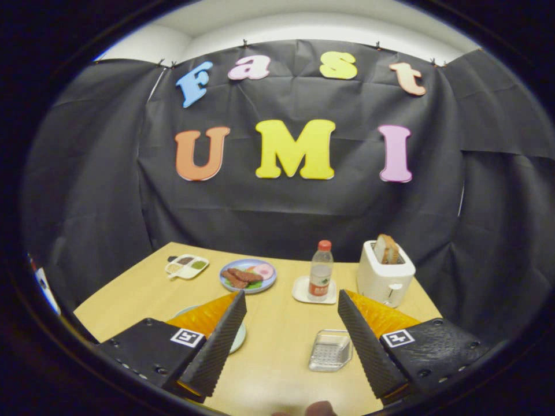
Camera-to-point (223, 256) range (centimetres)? It's 78.3 cm away.
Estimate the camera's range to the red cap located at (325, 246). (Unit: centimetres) The red cap located at (325, 246) sits about 43.3 cm away.
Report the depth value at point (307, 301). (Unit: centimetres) 47.4 cm from the camera.
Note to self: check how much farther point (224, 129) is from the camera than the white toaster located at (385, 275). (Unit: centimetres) Around 43.0 cm deeper.
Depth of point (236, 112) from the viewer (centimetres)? Roughly 77.7 cm from the viewpoint.
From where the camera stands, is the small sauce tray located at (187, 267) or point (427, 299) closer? The nearer one is point (427, 299).
